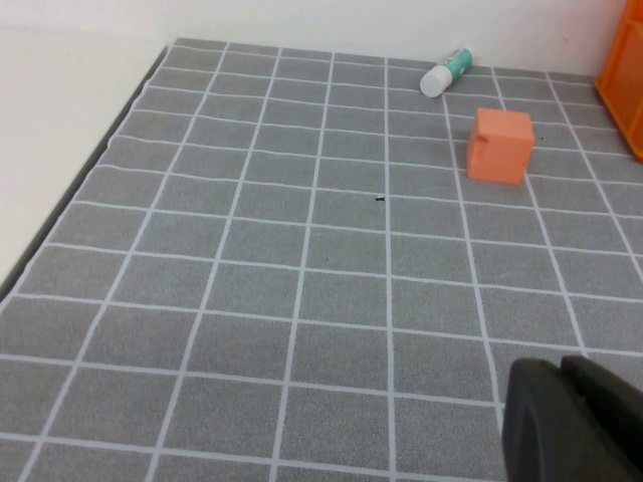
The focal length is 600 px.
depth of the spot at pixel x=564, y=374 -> Approximately 4.0 in.
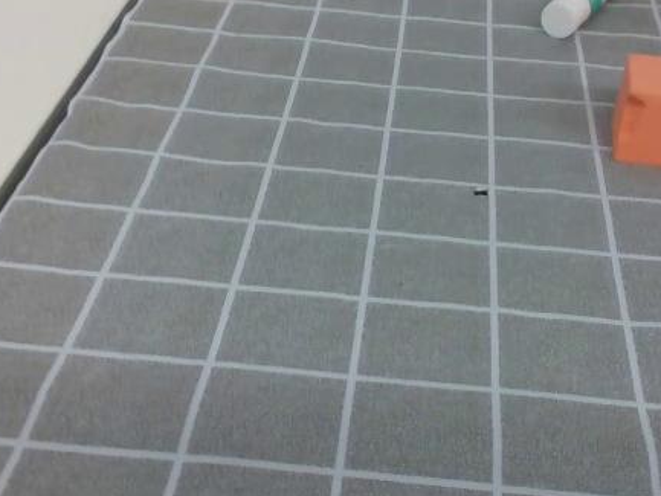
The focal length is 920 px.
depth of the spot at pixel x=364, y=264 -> Approximately 14.7 in.
